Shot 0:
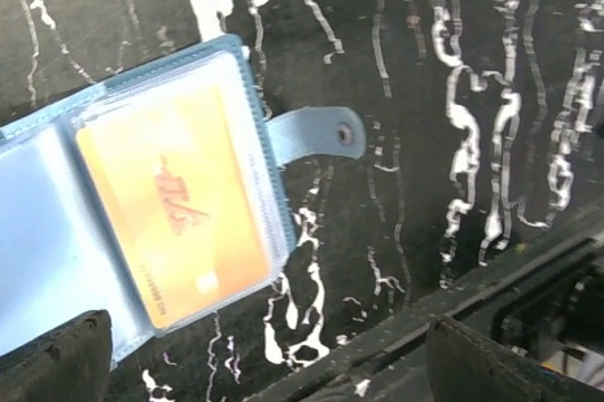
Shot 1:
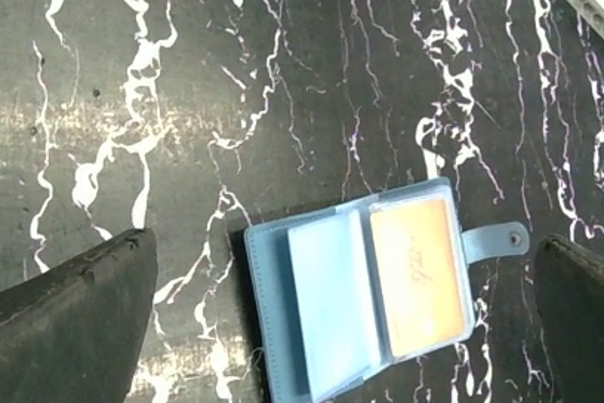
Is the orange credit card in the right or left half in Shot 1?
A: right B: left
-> A
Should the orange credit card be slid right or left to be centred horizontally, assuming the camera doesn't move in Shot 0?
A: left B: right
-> B
